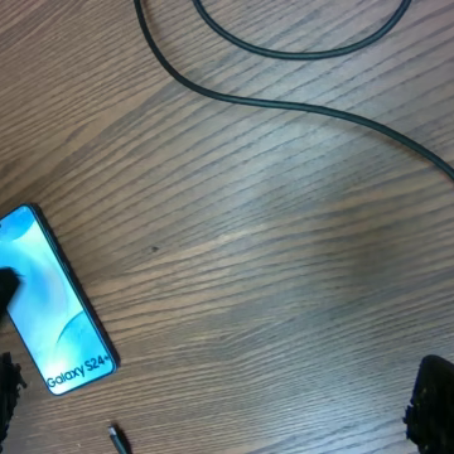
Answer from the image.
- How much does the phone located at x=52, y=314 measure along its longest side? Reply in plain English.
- In real life, the phone located at x=52, y=314 is about 0.154 meters long.
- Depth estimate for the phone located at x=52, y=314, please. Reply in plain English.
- The image puts the phone located at x=52, y=314 at a depth of 0.343 meters.
